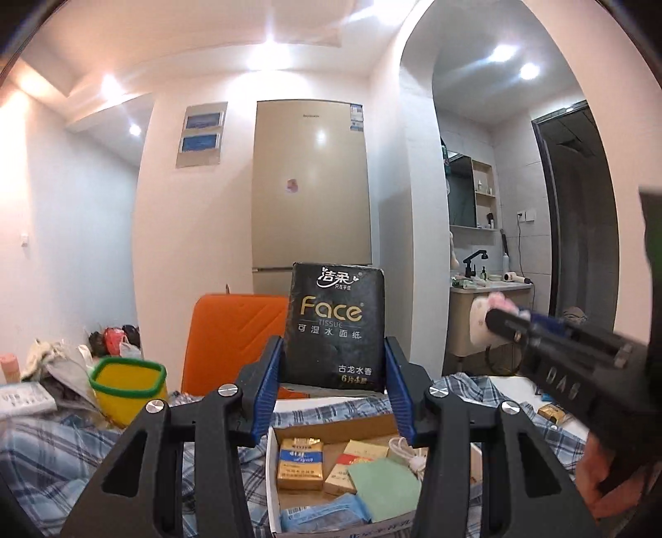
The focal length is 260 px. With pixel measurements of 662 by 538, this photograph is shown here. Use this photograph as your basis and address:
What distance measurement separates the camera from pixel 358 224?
1102mm

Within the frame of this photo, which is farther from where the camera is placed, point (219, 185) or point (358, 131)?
point (219, 185)

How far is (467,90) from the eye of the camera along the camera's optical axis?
139.1 cm

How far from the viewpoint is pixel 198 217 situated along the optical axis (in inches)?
56.46

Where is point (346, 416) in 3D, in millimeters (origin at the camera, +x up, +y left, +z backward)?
(-243, -29, -394)

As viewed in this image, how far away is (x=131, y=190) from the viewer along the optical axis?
2.444 meters

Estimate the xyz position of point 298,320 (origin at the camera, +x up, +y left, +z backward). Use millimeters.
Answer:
(-19, 14, -111)

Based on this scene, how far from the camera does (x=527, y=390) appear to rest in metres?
0.374

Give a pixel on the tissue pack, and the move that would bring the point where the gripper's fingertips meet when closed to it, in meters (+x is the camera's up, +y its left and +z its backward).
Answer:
(336, 326), offset (0.013, -0.003, 0.020)

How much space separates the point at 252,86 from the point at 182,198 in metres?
0.971

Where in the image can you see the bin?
(125, 384)

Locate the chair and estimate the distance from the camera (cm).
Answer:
(231, 331), 63.8 cm

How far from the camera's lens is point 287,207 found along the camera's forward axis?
3.401ft

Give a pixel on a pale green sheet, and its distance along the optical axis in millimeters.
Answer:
(382, 484), 201 millimeters

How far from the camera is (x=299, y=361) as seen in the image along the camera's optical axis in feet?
0.336

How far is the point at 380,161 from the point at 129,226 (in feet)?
10.048

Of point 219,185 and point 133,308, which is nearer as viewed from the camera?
point 219,185

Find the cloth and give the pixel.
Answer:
(82, 447)

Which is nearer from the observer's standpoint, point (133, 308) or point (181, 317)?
point (181, 317)

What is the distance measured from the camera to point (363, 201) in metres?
1.101

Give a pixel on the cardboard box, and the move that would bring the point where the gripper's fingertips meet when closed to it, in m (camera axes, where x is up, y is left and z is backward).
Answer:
[331,426], offset (-0.181, -0.003, -0.188)

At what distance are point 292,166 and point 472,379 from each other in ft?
3.342

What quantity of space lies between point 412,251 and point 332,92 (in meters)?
1.336
